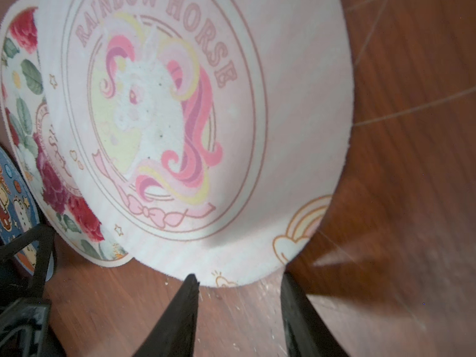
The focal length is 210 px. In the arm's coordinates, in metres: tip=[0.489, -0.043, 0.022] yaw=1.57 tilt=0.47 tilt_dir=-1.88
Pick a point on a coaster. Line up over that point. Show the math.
Coaster: pixel (24, 106)
Where the gripper would land: (249, 275)
Error right in the picture ≈ -0.189 m
Error up in the picture ≈ 0.068 m
Picture right, in the arm's axes = (cos(yaw), sin(yaw)) = (cos(1.57), sin(1.57)) = (0.001, 1.000)
Picture up, in the arm's axes = (-sin(yaw), cos(yaw)) = (-1.000, 0.001)
Move = error right × picture right + error up × picture up = -0.189 × (0.001, 1.000) + 0.068 × (-1.000, 0.001) = (-0.068, -0.189) m
Goal = tip + move = (0.489, -0.043) + (-0.068, -0.189) = (0.421, -0.232) m
Distance to move = √((-0.068)² + (-0.189)²) = 0.201 m
Lined up already (within 0.02 m)? 0.201 ≥ 0.02, so no
